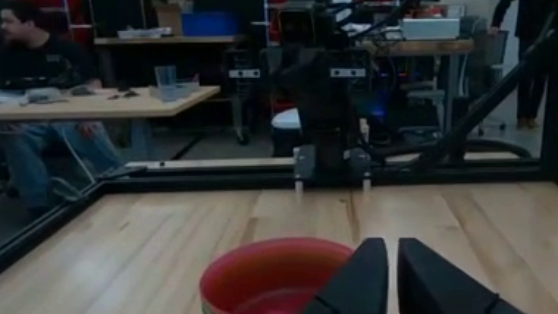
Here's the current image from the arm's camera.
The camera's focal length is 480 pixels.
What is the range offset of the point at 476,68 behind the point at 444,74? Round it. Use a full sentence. Along the viewing axis, the point at 476,68 lies beyond the point at 444,74 by 0.5 m.
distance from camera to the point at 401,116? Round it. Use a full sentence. In this image, the depth of the point at 401,116 is roughly 3.0 m.
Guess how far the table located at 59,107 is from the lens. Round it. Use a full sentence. The camera sees the table located at 59,107 at a depth of 2.4 m.
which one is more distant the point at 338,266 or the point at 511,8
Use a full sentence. Comparing how far the point at 338,266 and the point at 511,8 are from the camera, the farther is the point at 511,8.
